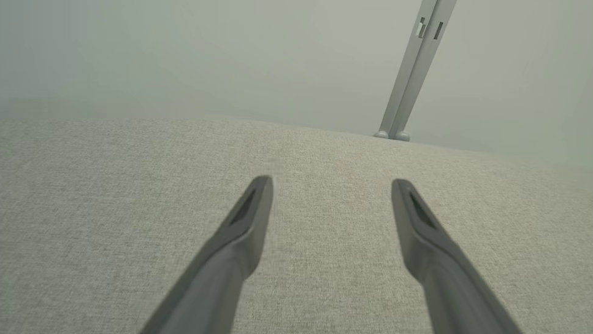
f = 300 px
Distance from point (x=282, y=82) to point (x=381, y=61) (inches)? Round it. Say it as you would aloud.
=> eight inches
Along the viewing direction, how far away is point (x=365, y=283) (inches)? Round it. Say it as you would aloud.
=> eight inches
Out of point (x=267, y=51) and point (x=101, y=165), which is closer in?
=> point (x=101, y=165)
I need to know: is point (x=381, y=61) nearer the camera than point (x=184, y=246) is? Write 1 for yes and 0 for no.
=> 0
Which sits further from the lens, point (x=119, y=261) or point (x=282, y=82)?
=> point (x=282, y=82)
How far are point (x=365, y=283) and point (x=184, y=246) from each other (inches)? Round it. Say it as you would aloud.
=> five inches
